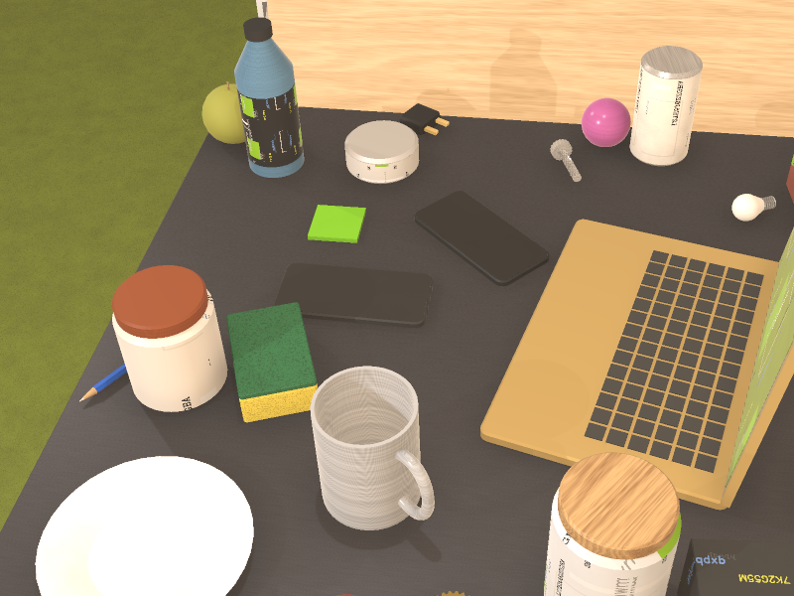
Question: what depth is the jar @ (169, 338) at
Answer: Looking through the camera, the jar @ (169, 338) is about 91.9 cm away.

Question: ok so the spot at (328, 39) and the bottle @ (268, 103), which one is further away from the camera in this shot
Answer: Between the spot at (328, 39) and the bottle @ (268, 103), the greater distance from the camera belongs to the spot at (328, 39).

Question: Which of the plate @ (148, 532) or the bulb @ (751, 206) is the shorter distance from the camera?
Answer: Of the bulb @ (751, 206) and the plate @ (148, 532), the one nearer the lens is the plate.

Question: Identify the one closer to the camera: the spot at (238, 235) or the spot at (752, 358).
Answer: Measured from the camera, the closer of the spot at (238, 235) and the spot at (752, 358) is the spot at (752, 358).

